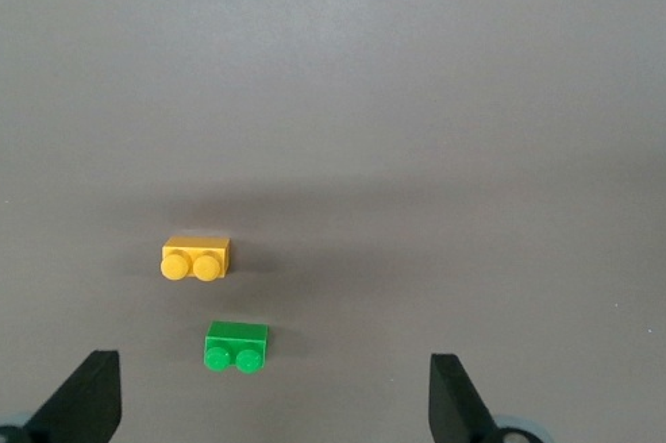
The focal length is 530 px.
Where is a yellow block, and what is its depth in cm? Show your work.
Location: (200, 258)
Edges: (162, 258), (229, 260)
Size in the image = √((229 - 162)² + (260 - 258)²) = 67 px
True size ≈ 6.4 cm
Distance = focal length · true size / size in the image = 530 · 6.4 / 67 = 50.6 cm
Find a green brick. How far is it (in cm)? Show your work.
Location: (233, 343)
Edges: (206, 345), (265, 349)
Size in the image = √((265 - 206)² + (349 - 345)²) = 59 px
True size ≈ 6.1 cm
Distance = focal length · true size / size in the image = 530 · 6.1 / 59 = 54.8 cm
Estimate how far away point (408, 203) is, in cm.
56.4
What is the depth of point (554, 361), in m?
0.601
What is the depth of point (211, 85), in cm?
53.7
